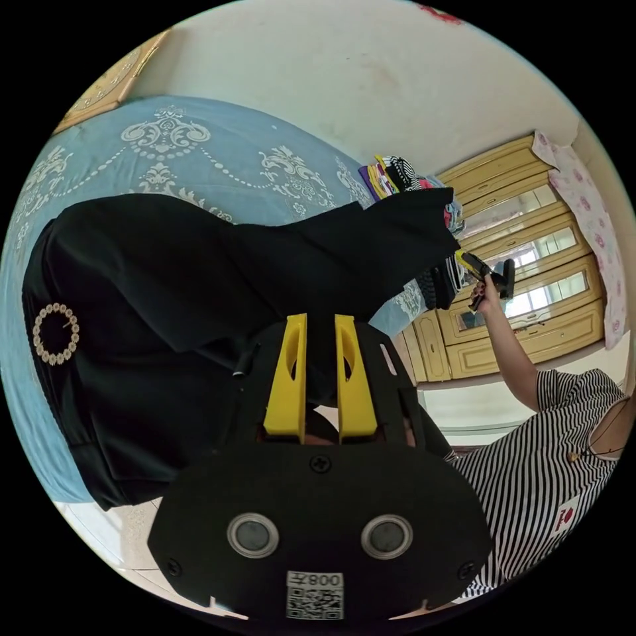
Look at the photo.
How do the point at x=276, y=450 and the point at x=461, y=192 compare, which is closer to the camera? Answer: point at x=276, y=450
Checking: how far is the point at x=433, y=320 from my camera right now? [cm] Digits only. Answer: 167.0
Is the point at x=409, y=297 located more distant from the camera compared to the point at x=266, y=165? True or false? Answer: true
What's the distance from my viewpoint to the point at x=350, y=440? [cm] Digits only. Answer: 6.1
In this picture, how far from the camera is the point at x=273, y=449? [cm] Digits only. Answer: 5.0
